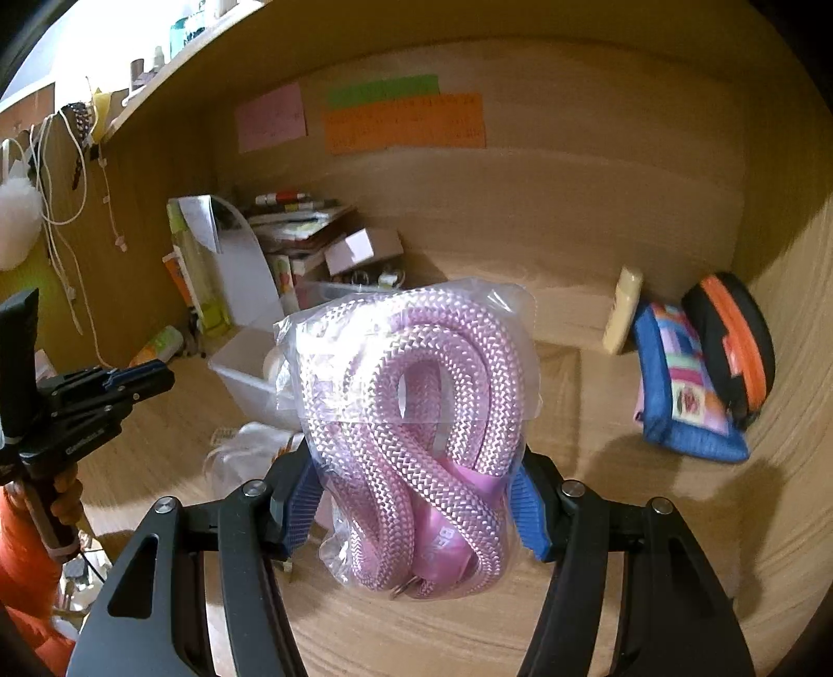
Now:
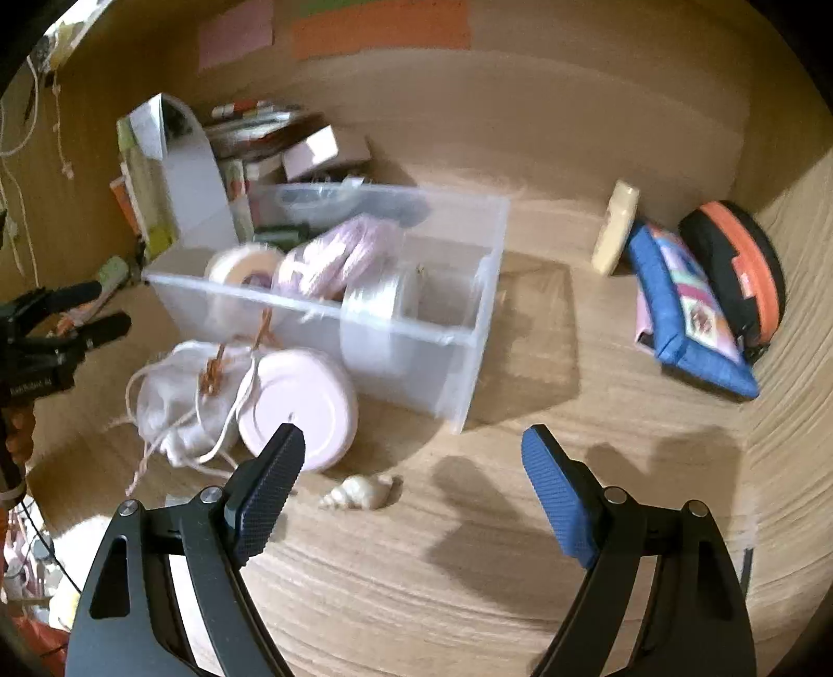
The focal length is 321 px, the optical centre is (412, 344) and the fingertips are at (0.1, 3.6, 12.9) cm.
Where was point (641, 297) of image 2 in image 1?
[641, 378]
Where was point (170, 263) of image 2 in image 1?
[230, 358]
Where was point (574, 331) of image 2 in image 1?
[578, 414]
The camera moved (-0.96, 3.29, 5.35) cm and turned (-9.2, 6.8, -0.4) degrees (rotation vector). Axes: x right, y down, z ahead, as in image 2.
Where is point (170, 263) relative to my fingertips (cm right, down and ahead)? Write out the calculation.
Same point in image 1: (230, 358)
Lens distortion: too large to triangulate
Estimated depth ≈ 20.5 cm
Right of the camera ≈ -20.2 cm
Down from the camera ≈ -6.8 cm
From the fingertips = (right, down, depth) − fingertips = (-20.2, -6.8, 20.5) − (0.1, 3.6, 12.9) = (-20.3, -10.4, 7.6) cm
If I closed now, would that point be between the fingertips? no
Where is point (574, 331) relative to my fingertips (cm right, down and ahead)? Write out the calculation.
Same point in image 1: (578, 414)
Lens distortion: too large to triangulate
Estimated depth ≈ 23.9 cm
Right of the camera ≈ 13.3 cm
Down from the camera ≈ -1.1 cm
From the fingertips = (right, down, depth) − fingertips = (13.3, -1.1, 23.9) − (0.1, 3.6, 12.9) = (13.2, -4.7, 11.0) cm
If I closed now, would that point be between the fingertips? no
